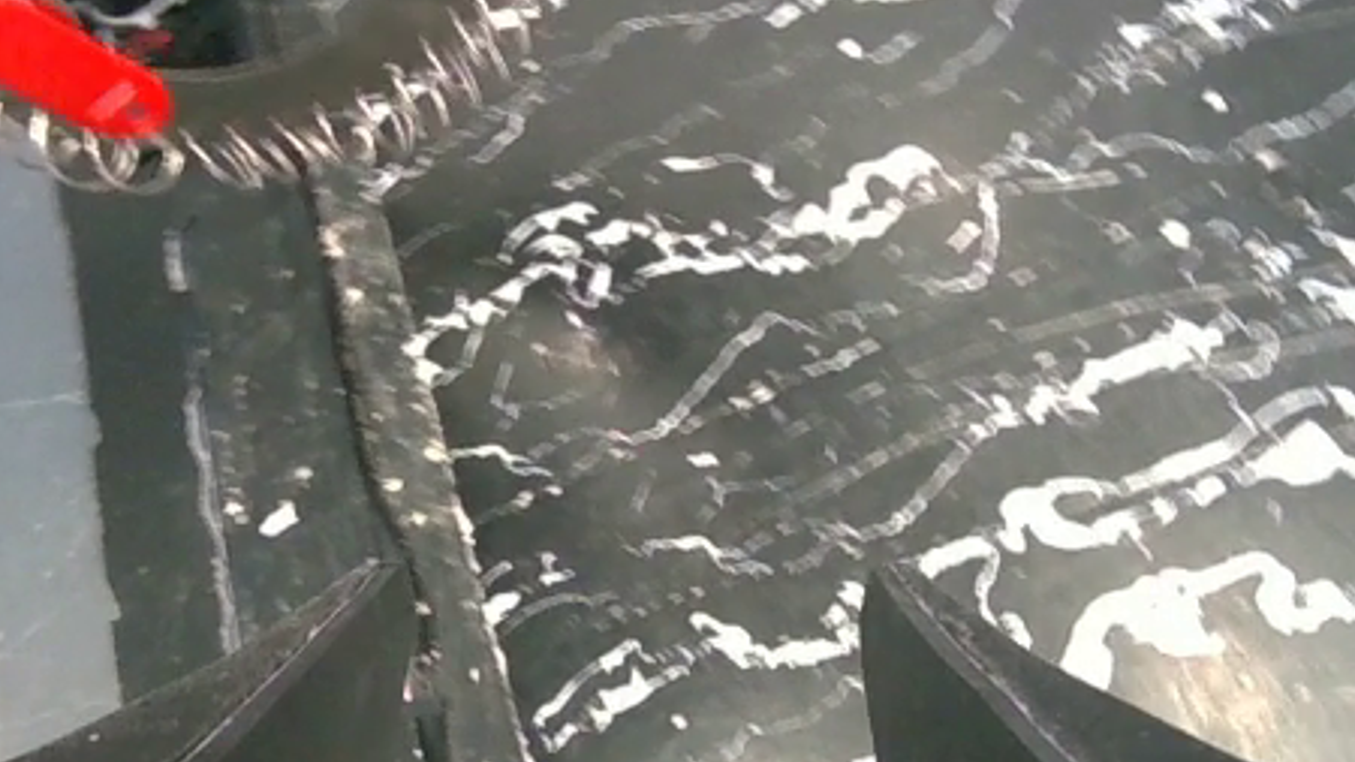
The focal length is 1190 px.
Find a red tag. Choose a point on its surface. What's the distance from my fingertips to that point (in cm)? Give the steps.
Where the fingertips would meet: at (634, 597), depth ≈ 14.9 cm
Red tag: at (4, 34), depth ≈ 21.7 cm
Ahead = object depth - fingertip depth = 21.7 - 14.9 = 6.8 cm
Right of the fingertips ≈ -11.7 cm
Down from the fingertips ≈ -9.5 cm
Distance = √(ahead² + right² + down²) = √(6.8² + (-11.7)² + (-9.5)²) = 16.5 cm
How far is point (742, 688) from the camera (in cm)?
36.9
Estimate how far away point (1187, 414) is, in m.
0.35
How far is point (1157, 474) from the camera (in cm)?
34.7
